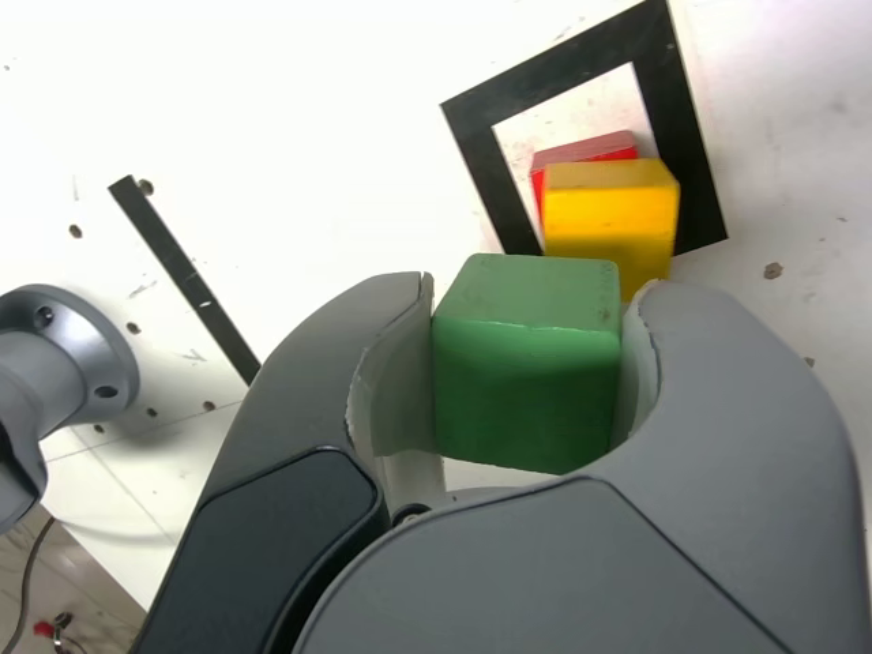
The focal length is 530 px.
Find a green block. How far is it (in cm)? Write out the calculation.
Pixel: (525, 326)
Edges: (433, 360), (617, 367)
Size in pixels = √((617 − 433)² + (367 − 360)²) = 184 px
True size ≈ 3.7 cm
Depth = focal length × true size / size in pixels = 530 × 3.7 / 184 = 10.7 cm
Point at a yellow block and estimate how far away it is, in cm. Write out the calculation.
Pixel: (606, 210)
Edges: (542, 230), (675, 230)
Size in pixels = 675 − 542 = 133 px
True size ≈ 4.0 cm
Depth = focal length × true size / size in pixels = 530 × 4.0 / 133 = 15.9 cm
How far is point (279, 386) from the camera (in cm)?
8.8
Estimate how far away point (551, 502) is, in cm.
6.0
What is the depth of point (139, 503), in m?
0.43
